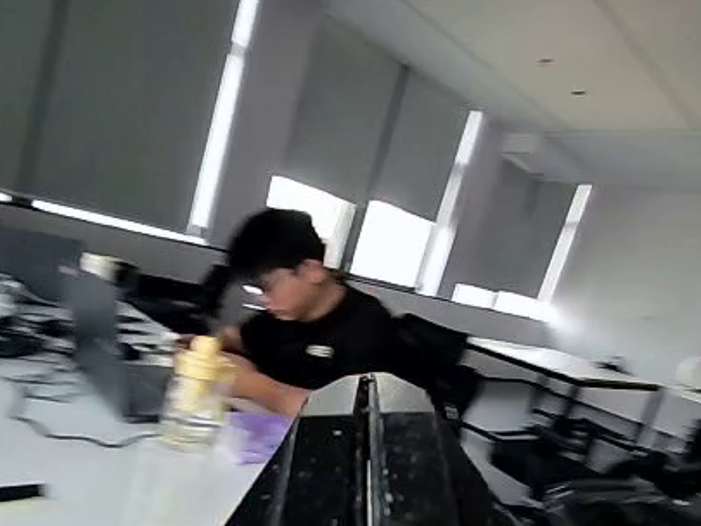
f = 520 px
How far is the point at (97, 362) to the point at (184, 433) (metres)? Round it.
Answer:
0.25 m
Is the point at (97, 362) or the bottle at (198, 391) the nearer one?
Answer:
the bottle at (198, 391)
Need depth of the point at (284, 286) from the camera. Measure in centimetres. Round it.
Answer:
119 cm
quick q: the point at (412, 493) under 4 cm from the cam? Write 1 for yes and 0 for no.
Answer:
0
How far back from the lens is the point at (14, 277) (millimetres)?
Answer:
1324 mm
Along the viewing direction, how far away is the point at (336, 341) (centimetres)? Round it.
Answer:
121 cm
